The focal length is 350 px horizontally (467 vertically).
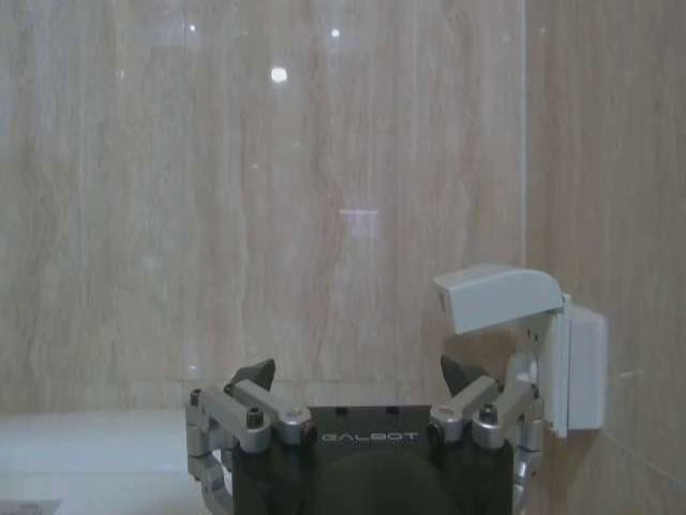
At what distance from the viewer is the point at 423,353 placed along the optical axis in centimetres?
46.3

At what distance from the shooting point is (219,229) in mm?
471

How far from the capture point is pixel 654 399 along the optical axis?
0.247m

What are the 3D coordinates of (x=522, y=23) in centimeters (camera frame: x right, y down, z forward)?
(22.4, -22.9, 42.9)

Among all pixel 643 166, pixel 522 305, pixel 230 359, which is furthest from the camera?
pixel 230 359

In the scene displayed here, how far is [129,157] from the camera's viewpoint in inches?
18.70

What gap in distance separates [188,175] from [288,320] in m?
0.206

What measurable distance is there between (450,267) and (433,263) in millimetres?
24

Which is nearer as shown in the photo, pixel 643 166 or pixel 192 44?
pixel 643 166

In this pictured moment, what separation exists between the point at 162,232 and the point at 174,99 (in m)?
0.142

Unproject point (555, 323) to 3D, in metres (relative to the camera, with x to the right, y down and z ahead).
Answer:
(0.193, 0.040, 0.313)

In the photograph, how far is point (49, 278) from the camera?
0.462 m

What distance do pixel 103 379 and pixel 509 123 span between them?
23.72 inches

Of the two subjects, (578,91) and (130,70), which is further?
(130,70)

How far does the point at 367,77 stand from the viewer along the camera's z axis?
488 mm

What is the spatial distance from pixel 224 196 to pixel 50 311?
25.9 cm

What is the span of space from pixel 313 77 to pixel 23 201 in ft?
1.375

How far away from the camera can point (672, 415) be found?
0.233 m

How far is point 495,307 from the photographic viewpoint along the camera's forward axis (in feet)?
1.004

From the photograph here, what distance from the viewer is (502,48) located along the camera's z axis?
1.567 ft

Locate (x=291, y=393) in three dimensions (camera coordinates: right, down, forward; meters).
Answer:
(-0.073, 0.128, 0.459)

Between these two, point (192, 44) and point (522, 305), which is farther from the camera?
point (192, 44)

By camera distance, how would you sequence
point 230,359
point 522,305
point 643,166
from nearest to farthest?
point 643,166 → point 522,305 → point 230,359
